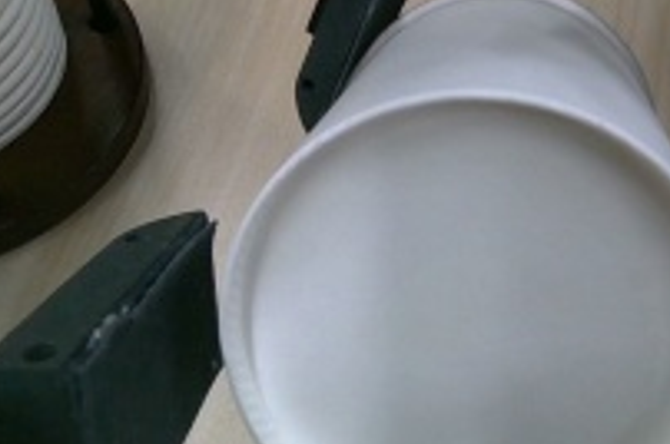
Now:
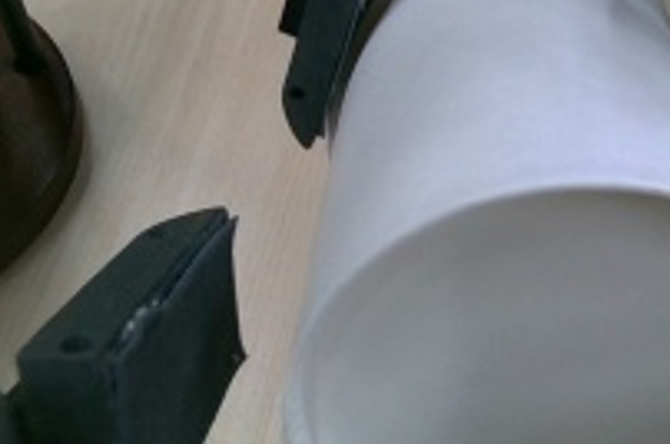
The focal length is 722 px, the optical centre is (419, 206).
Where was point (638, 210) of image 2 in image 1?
moved
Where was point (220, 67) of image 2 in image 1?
[279, 36]
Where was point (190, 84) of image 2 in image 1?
[250, 50]
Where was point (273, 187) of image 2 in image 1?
hidden
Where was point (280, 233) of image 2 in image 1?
hidden
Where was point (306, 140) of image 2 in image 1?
moved
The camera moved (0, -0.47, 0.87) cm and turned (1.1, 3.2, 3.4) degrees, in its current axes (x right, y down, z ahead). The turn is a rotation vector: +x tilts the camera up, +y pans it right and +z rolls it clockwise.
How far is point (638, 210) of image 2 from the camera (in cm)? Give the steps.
In image 1: it moved, so can't triangulate
Estimated depth ~ 6.1 cm
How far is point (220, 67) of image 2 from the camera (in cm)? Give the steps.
In image 1: (279, 36)
Lens distortion: small
With the camera's turn undone = (279, 36) rotated by (-1.1, -3.2, -3.4) degrees = (228, 58)
Disparity in y = 58 - 67 = -9 px, too small to triangulate
Estimated depth ~ 21.7 cm
